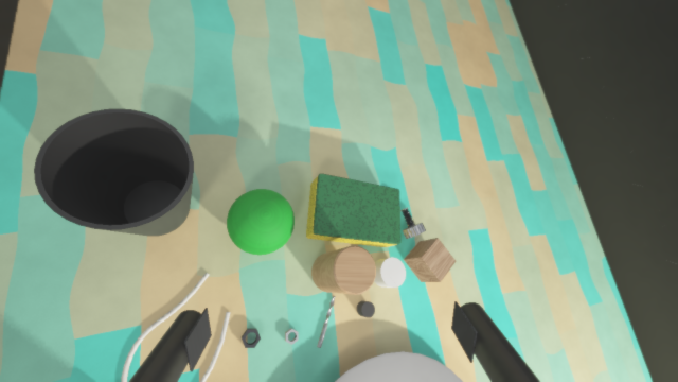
1. What's nearer the fingertips, the cup or the nut at (251, 344)?
It's the nut that's closer.
2. For alignment with the drill bit, how should the TCP move across and up or down in its own frame?
Adjust 7 mm left and 141 mm down.
3. The ball on the left side of the tool? Return a boolean.
true
4. To get the tool pointing straight at the nut at (296, 336), which way do I go and by how much?
You'd go 38 mm left and 142 mm down.
